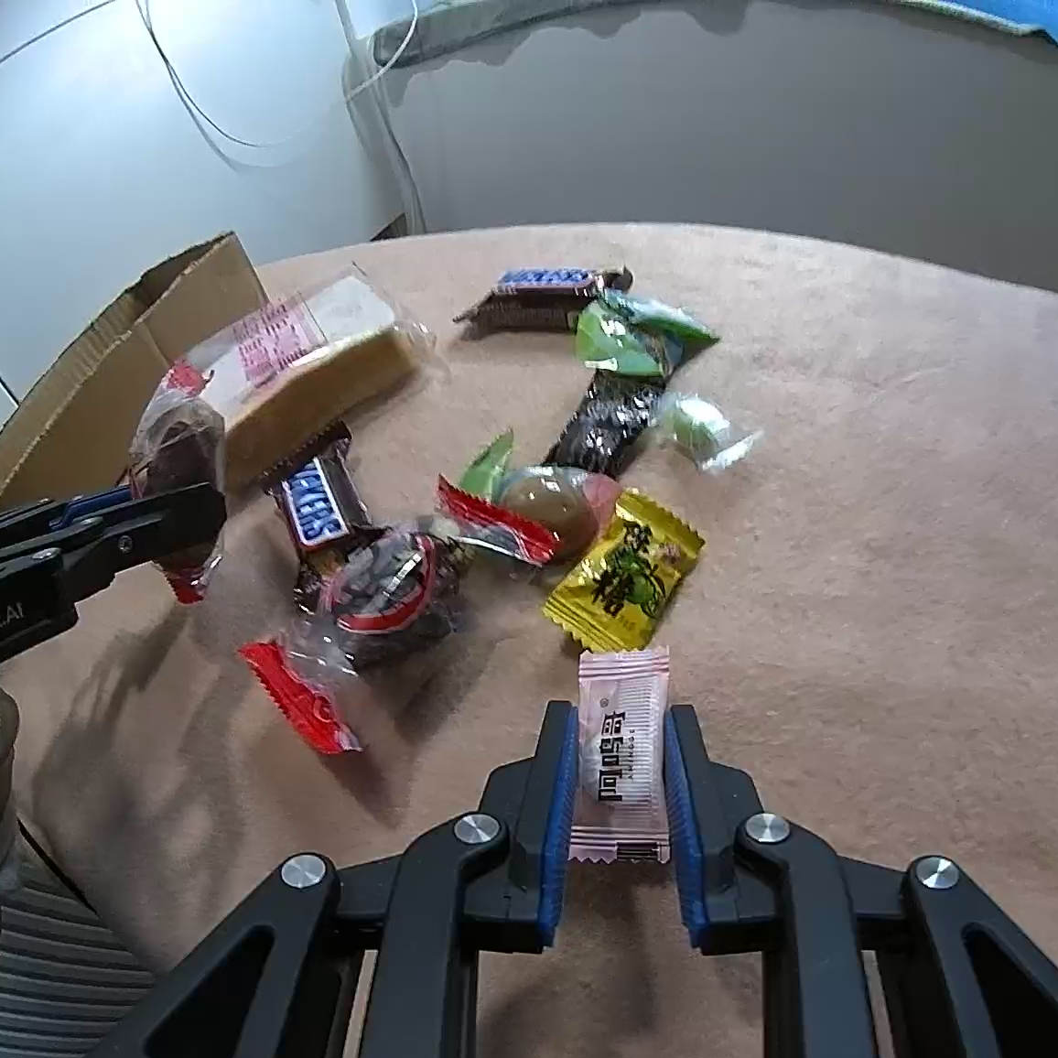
The yellow packet at (609, 600) has a width of 2.5cm.
Of the cardboard box at (167, 319) and the yellow packet at (609, 600), the one with the larger depth is the cardboard box.
